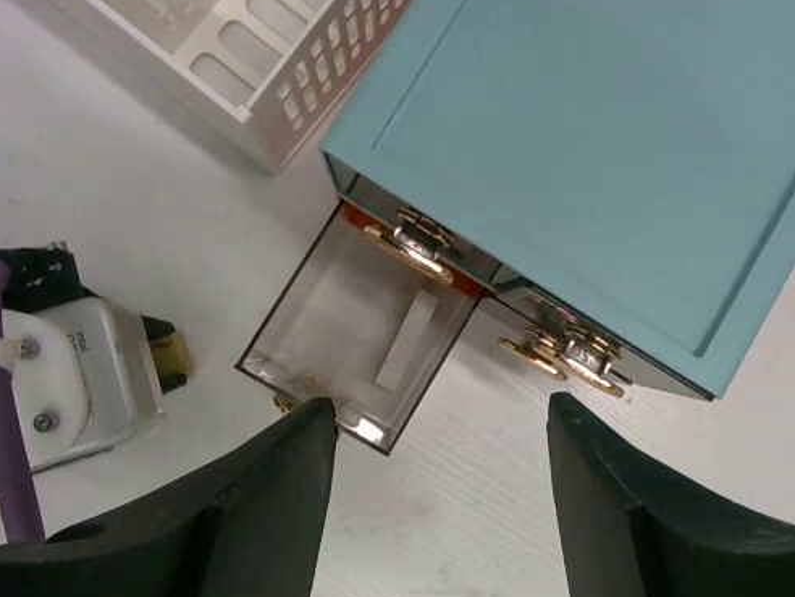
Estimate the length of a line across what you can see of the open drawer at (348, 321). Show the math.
True span ≈ 9.5 cm
Edges: (288, 283), (435, 375)
Span in pixels = sqrt((435 - 288)^2 + (375 - 283)^2) = 173 px
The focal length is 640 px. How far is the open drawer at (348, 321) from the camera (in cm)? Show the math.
Depth = focal length * true span / span in pixels = 640 * 9.5 / 173 = 35.1 cm
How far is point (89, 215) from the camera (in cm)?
33.6
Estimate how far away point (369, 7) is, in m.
0.304
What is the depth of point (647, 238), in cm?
22.3
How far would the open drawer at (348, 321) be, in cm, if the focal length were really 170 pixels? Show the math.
Depth = focal length * true span / span in pixels = 170 * 9.5 / 173 = 9.3 cm
